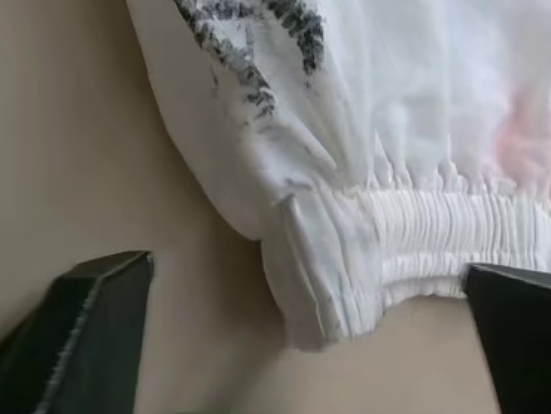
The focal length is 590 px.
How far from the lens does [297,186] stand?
100 millimetres

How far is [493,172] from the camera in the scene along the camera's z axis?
6.17 inches

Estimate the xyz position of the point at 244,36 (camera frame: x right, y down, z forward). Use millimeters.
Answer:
(-5, -26, 91)

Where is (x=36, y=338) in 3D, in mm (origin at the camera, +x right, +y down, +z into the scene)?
(-27, 15, 65)

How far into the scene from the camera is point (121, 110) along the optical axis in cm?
10.3

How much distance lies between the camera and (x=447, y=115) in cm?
14.1

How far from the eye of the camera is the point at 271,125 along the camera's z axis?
0.312 ft

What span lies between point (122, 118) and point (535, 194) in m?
0.12

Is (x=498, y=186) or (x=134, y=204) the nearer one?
(x=134, y=204)

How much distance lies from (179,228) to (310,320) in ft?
0.10

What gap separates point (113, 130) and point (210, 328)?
42 millimetres

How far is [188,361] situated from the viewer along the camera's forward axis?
0.11m

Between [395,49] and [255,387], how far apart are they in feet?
0.26

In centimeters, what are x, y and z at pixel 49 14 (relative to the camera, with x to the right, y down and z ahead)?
(-3.7, -3.2, 9.7)

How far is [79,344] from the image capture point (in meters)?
0.07

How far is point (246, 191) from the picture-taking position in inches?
4.02

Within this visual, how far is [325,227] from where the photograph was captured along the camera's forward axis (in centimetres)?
10.7

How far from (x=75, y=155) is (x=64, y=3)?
2.5 cm

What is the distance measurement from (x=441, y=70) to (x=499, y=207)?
40 mm

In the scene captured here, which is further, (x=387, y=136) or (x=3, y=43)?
(x=387, y=136)

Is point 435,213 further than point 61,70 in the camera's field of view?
Yes
